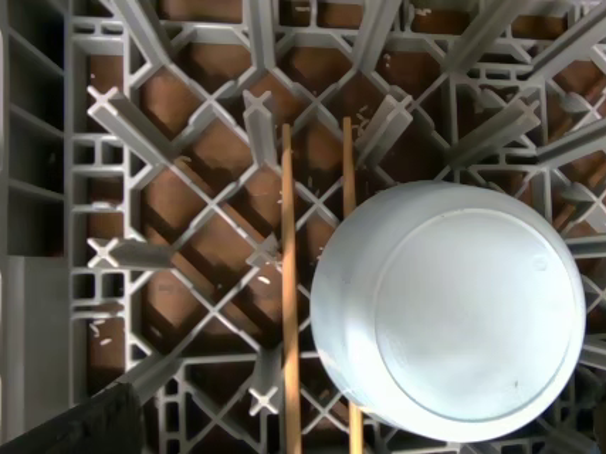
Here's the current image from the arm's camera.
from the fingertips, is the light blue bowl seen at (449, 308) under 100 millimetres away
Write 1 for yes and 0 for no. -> 1
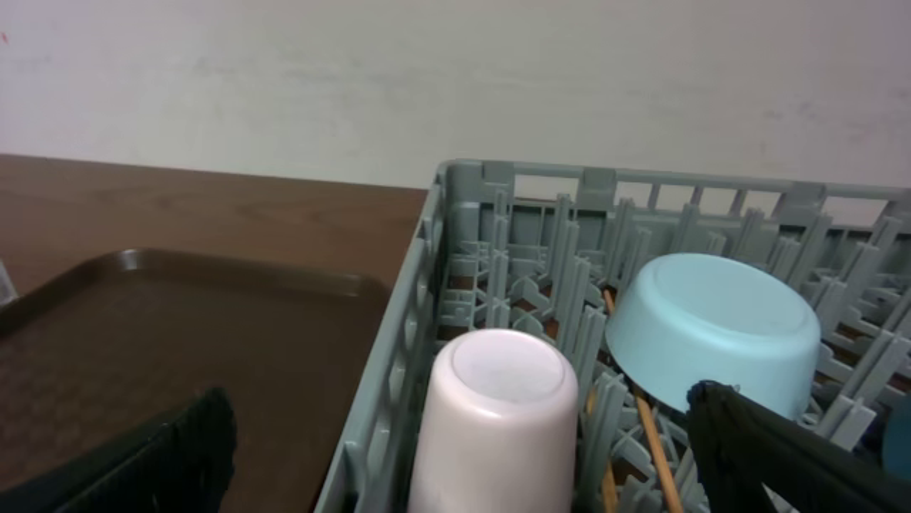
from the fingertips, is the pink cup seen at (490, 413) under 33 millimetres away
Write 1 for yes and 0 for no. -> 0
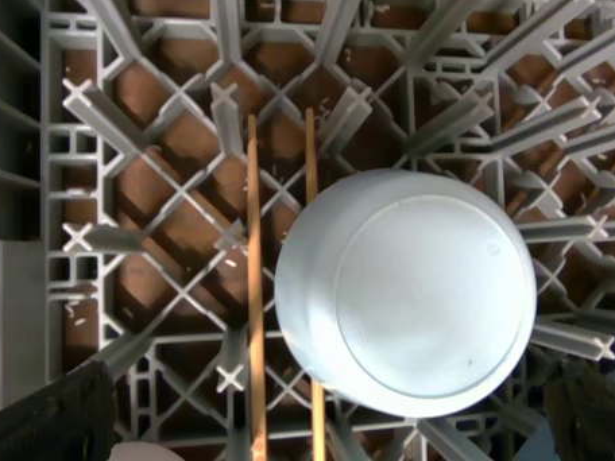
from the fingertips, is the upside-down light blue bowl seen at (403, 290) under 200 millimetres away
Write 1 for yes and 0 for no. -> 1
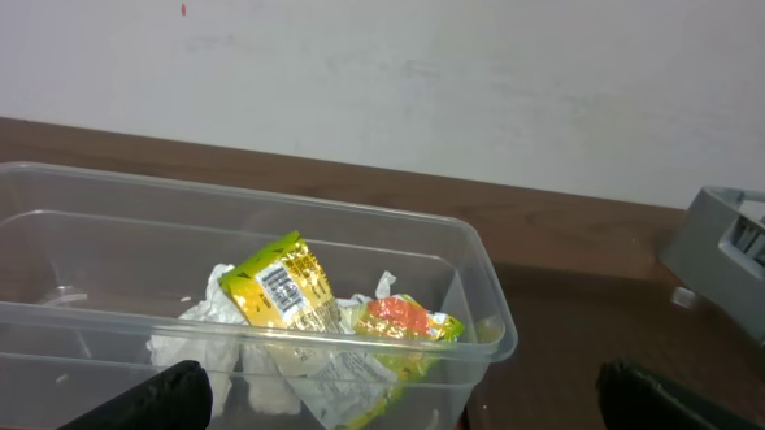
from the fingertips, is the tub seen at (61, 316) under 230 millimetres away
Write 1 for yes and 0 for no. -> 1
